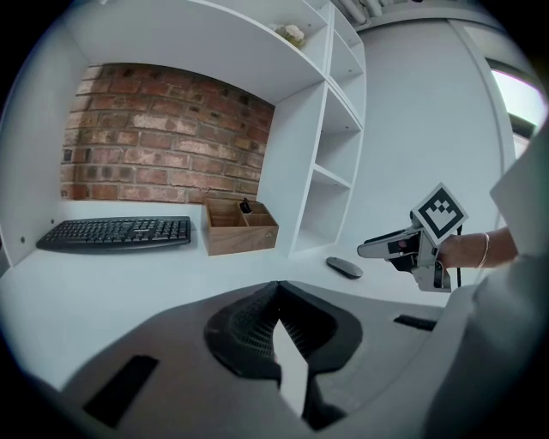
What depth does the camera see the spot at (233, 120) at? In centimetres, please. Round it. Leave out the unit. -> 42
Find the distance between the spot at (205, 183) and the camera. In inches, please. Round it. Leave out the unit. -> 17
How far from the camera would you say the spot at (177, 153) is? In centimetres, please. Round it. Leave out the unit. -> 35
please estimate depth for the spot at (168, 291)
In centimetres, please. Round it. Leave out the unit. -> 15
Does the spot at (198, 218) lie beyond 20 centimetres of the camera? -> yes
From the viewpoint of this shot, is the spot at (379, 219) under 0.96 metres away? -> yes
